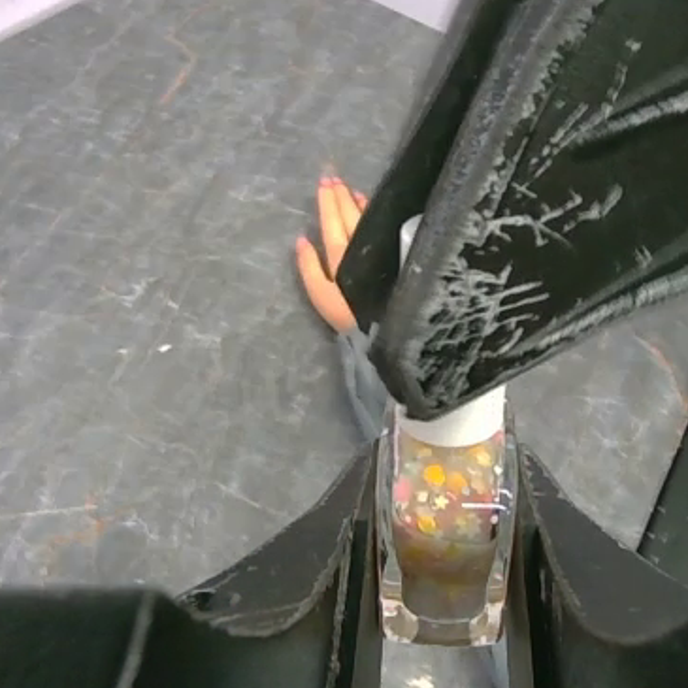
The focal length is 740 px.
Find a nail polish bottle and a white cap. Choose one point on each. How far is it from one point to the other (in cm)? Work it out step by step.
Nail polish bottle: at (449, 470), depth: about 10.6 cm
White cap: at (477, 421), depth: about 10.7 cm
Gap in the image plane: about 0.8 cm
Depth gap = 10.7 - 10.6 = 0.1 cm
Straight-line distance = sqrt(gap in the image plane^2 + depth gap^2) = sqrt(0.8^2 + 0.1^2) = 0.8 cm
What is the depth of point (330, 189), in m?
0.60
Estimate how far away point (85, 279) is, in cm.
54.2
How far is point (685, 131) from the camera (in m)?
0.09
